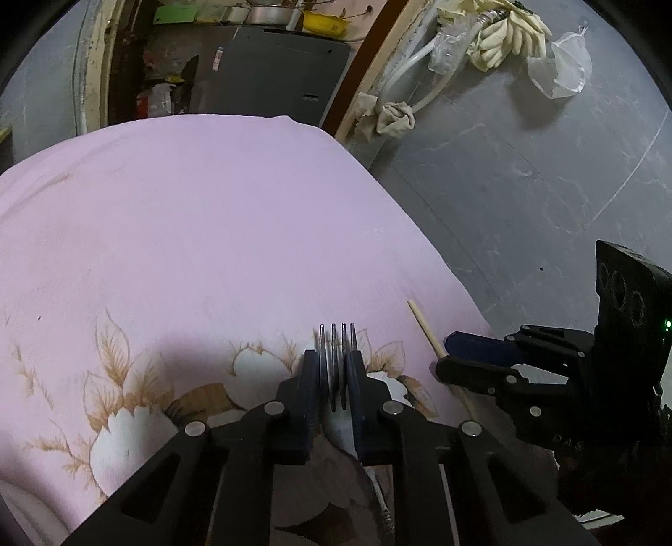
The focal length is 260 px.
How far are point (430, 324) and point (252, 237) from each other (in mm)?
135

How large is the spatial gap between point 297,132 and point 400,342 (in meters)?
0.265

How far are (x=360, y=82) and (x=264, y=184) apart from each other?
0.662 metres

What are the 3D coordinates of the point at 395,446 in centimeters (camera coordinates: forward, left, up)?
(6.6, -1.9, -4.6)

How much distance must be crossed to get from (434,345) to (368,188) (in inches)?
6.71

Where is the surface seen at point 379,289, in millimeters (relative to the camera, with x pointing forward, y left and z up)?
(174, -32, 2)

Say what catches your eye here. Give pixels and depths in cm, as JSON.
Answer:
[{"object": "pink cloth", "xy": [210, 219], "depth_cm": 14.6}, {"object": "forks", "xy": [337, 361], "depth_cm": 12.8}]

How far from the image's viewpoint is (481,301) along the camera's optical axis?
2.012ft

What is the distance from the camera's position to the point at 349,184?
0.785 feet

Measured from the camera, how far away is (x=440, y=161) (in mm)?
604

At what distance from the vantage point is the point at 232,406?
0.097 meters

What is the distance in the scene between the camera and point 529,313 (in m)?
0.500

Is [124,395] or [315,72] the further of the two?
[315,72]

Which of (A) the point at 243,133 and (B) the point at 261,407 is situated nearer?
(B) the point at 261,407

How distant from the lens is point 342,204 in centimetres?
21.3

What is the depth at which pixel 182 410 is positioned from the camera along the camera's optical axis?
3.34 inches

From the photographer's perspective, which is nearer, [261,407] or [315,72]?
[261,407]

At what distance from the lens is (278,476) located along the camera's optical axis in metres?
0.087
